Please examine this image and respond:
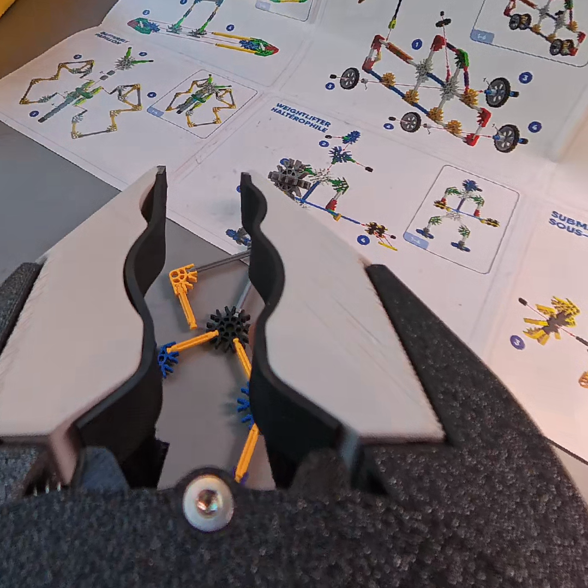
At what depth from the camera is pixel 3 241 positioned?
8.65 inches

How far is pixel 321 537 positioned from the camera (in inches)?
2.19

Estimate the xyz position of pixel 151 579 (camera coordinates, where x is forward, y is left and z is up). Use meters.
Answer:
(0.049, 0.016, -0.029)

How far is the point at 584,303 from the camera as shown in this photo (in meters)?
0.256

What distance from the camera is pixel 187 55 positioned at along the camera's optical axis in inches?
12.95

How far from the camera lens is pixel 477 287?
25.2 cm

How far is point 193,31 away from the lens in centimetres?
33.9

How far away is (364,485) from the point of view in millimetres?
72

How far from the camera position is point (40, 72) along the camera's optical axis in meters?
0.299

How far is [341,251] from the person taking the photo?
0.103 m

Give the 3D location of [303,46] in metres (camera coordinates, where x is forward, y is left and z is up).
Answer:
(0.328, -0.006, 0.198)
